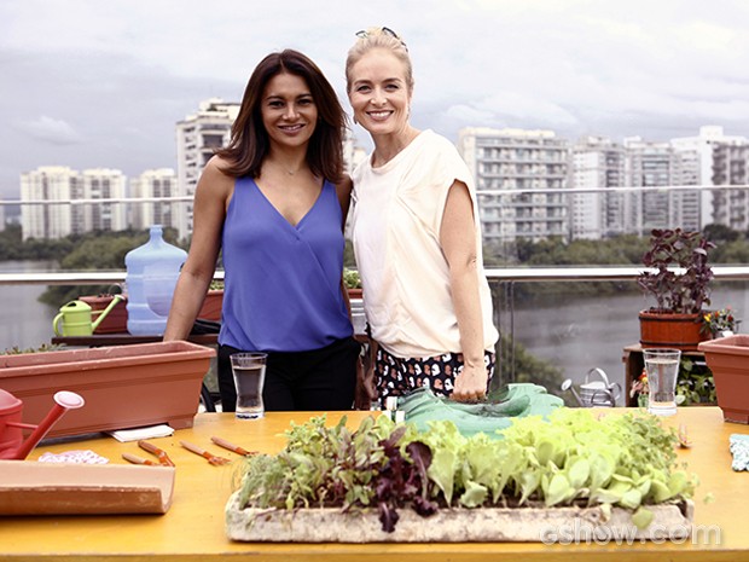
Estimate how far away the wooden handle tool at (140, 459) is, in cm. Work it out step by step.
Opposite edges: (122, 453), (158, 465)
Physical span across the view ~ 6.3 cm
Span in pixels = sqrt((158 - 122)**2 + (465 - 453)**2) = 38 px
Focal length ~ 1050 px
Depth = focal length * physical span / span in pixels = 1050 * 6.3 / 38 = 174.1 cm
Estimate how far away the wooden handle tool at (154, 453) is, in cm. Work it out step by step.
Opposite edges: (140, 440), (173, 466)
Physical span across the view ~ 7.2 cm
Span in pixels = sqrt((173 - 140)**2 + (466 - 440)**2) = 42 px
Depth = focal length * physical span / span in pixels = 1050 * 7.2 / 42 = 180.0 cm
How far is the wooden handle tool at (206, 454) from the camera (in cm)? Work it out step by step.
Opposite edges: (179, 442), (228, 462)
Physical span across the view ~ 8.7 cm
Span in pixels = sqrt((228 - 179)**2 + (462 - 442)**2) = 53 px
Depth = focal length * physical span / span in pixels = 1050 * 8.7 / 53 = 172.4 cm
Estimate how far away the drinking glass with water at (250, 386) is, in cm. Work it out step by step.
Opposite edges: (248, 352), (248, 419)
Physical span across the view ~ 12.9 cm
Span in pixels = 419 - 352 = 67 px
Depth = focal length * physical span / span in pixels = 1050 * 12.9 / 67 = 202.2 cm
